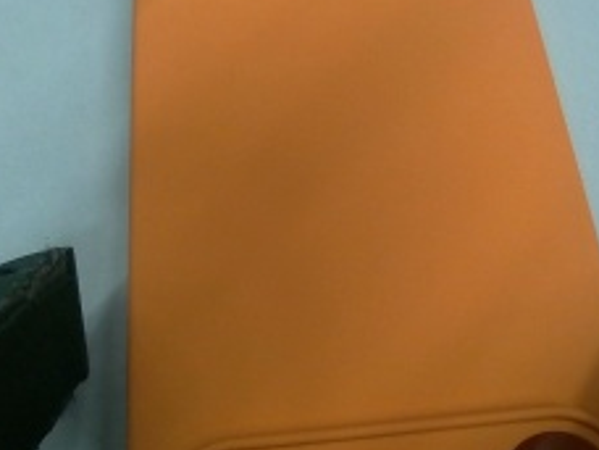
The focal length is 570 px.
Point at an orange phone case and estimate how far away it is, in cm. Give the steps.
Pixel: (374, 322)
Edges: (132, 231), (592, 231)
Span in pixels = 592 - 132 = 460 px
Physical span ≈ 7.3 cm
Depth = focal length × physical span / span in pixels = 570 × 7.3 / 460 = 9.0 cm
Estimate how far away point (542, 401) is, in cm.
8.1
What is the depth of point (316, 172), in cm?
9.4
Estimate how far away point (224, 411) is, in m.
0.081
